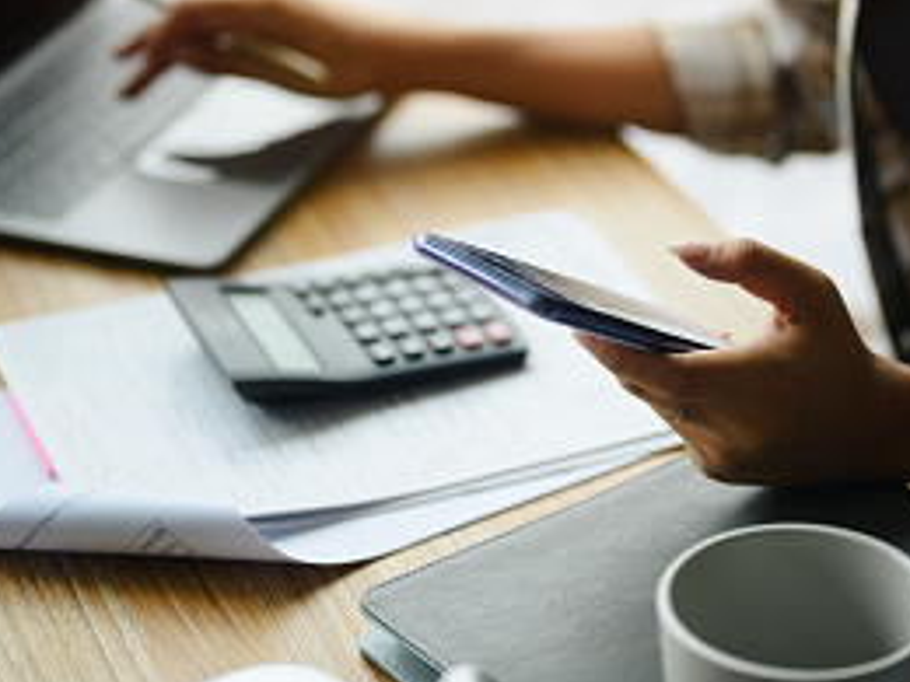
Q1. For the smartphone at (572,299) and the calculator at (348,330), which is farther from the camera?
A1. The calculator.

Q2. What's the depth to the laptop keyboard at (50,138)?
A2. 129.8 centimeters.

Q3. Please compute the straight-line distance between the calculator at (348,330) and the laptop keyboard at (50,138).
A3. 26.0 centimeters.

